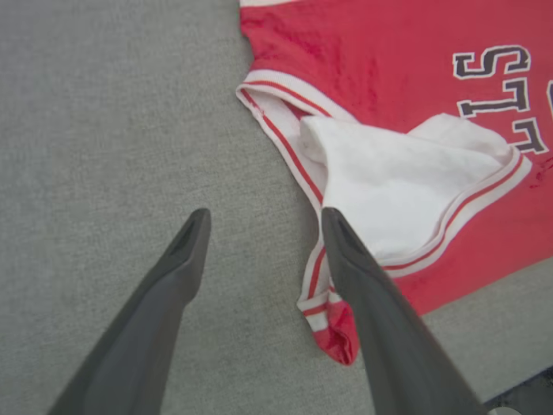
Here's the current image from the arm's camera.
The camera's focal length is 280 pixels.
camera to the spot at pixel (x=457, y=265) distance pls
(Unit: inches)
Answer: 7.0 in.
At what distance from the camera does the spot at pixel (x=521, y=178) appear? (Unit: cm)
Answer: 17.8 cm.
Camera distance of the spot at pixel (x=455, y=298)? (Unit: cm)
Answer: 18.3 cm.
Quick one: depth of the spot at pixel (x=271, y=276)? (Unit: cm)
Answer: 16.8 cm.
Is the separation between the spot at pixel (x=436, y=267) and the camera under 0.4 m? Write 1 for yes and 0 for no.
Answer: 1
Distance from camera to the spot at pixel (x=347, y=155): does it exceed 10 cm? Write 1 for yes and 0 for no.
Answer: 1
